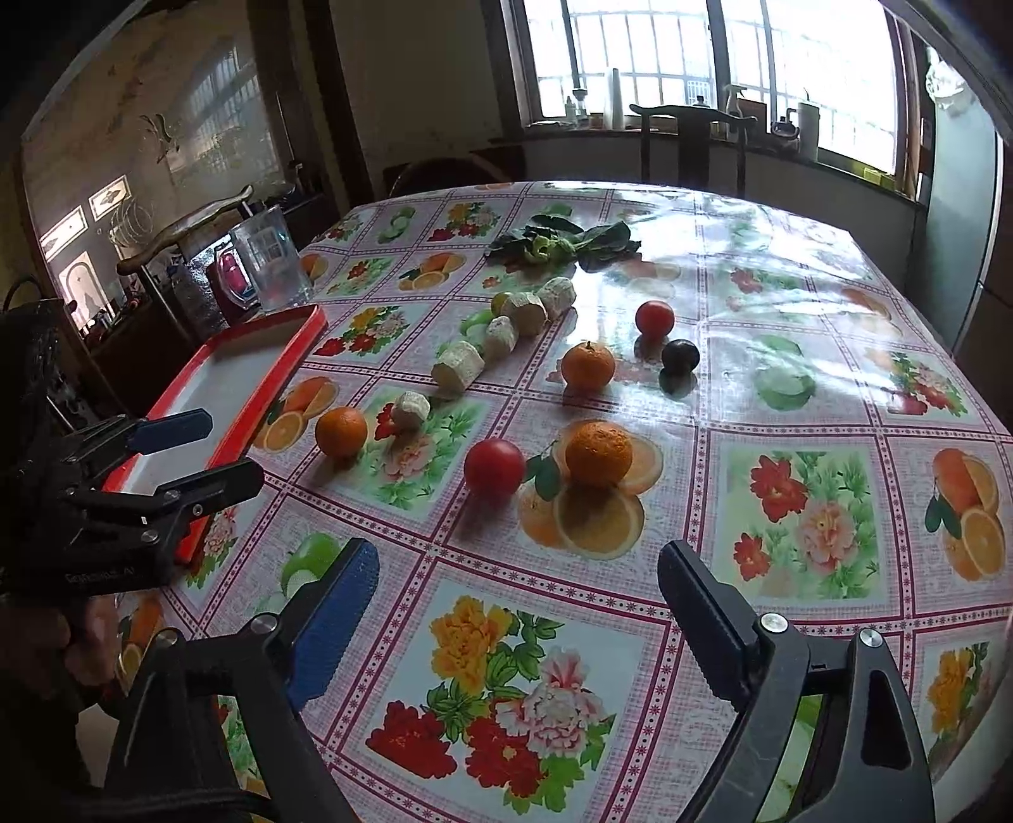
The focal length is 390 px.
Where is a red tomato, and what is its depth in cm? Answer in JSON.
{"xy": [494, 464], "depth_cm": 19.4}
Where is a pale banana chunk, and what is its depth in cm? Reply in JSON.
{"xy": [459, 364], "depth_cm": 26.4}
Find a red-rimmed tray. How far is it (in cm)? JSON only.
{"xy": [233, 378], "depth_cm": 35.7}
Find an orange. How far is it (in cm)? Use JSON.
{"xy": [342, 430], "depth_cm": 22.9}
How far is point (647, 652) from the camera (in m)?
0.14
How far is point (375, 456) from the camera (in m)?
0.24
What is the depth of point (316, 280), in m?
0.51
